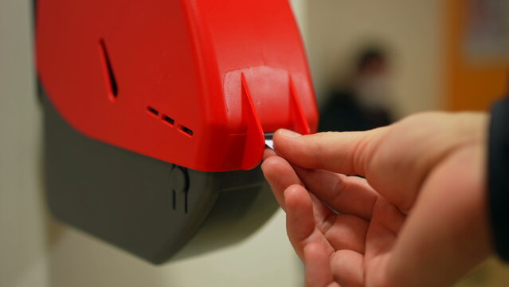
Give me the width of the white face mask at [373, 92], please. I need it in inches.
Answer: 5.5 inches
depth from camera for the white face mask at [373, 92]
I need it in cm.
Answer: 271.9 centimeters
